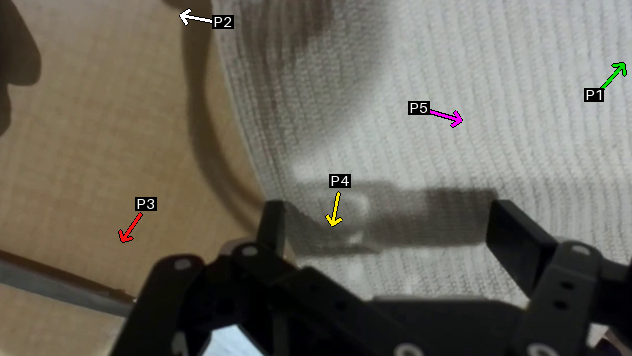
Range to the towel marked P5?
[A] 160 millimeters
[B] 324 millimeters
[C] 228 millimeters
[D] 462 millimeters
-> [A]
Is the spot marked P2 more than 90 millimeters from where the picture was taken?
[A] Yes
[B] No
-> [A]
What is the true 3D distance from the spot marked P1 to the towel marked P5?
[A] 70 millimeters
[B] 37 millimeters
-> [A]
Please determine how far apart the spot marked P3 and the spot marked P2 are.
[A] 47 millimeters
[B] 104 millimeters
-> [B]
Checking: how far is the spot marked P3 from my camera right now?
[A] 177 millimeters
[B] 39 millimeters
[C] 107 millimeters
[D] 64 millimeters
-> [A]
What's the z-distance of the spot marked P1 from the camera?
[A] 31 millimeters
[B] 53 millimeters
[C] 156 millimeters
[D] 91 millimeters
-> [C]
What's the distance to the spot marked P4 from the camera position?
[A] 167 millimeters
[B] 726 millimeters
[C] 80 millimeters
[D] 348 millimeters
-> [A]
